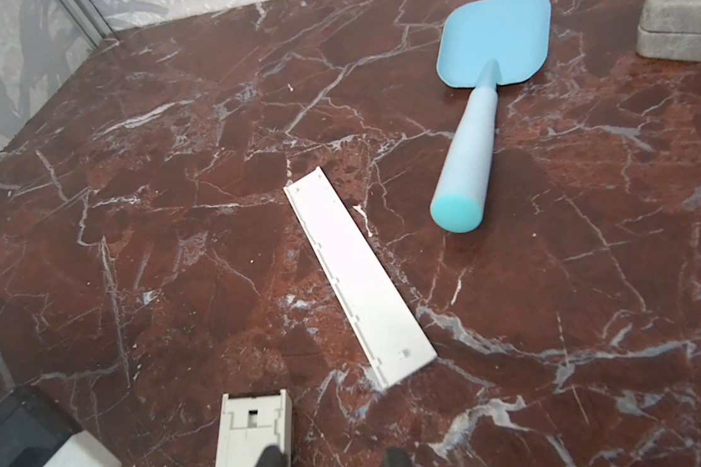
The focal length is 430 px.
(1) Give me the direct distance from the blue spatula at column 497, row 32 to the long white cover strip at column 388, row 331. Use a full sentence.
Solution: distance from the blue spatula at column 497, row 32 to the long white cover strip at column 388, row 331 is roughly 21.3 centimetres
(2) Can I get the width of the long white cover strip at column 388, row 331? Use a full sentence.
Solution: Edge to edge, the long white cover strip at column 388, row 331 spans 2.9 centimetres.
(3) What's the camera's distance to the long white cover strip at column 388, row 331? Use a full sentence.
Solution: Judging by eye, the long white cover strip at column 388, row 331 is 21.4 centimetres from the camera.
